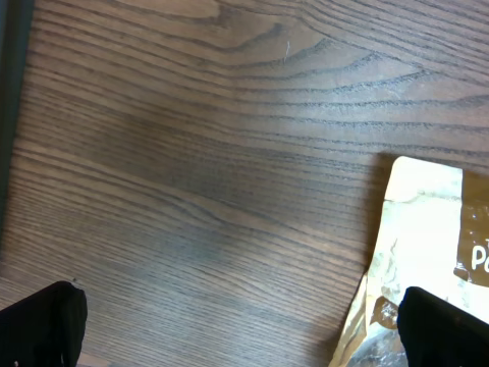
Relative to the gripper, the packet is on the right.
For the fingertips to be even with the packet, the arm must advance 0.085 metres.
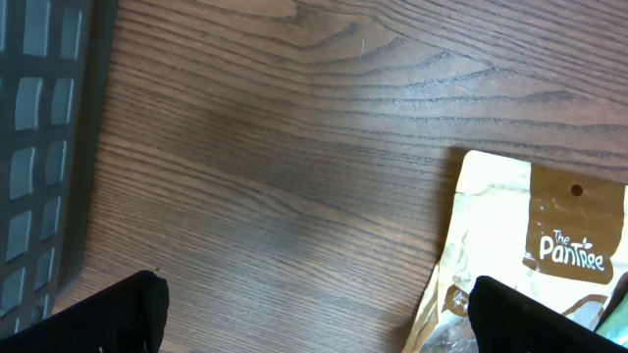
Relative to the gripper, the packet is on the right.
For the fingertips to be even with the packet, the arm must advance 0.085 metres.
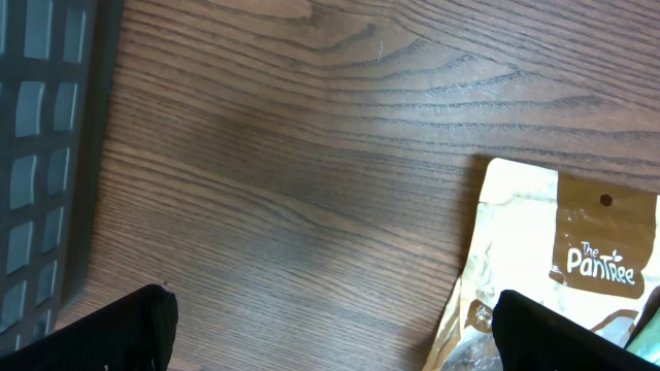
Relative to the gripper, the Pantree pouch is on the right.
For the fingertips to be even with the Pantree pouch, the arm must advance 0.087 metres.
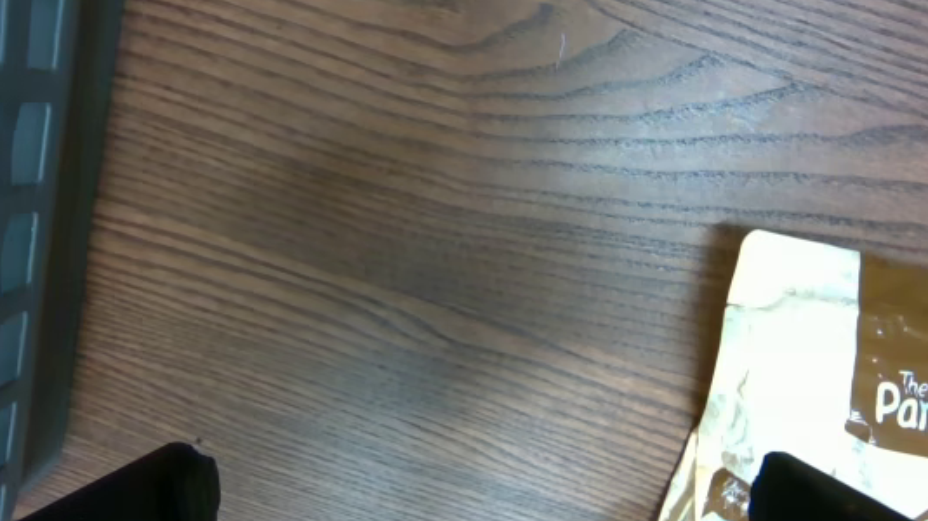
Relative to the gripper, the packet is on the right.
For the fingertips to be even with the packet, the arm must advance 0.085 metres.
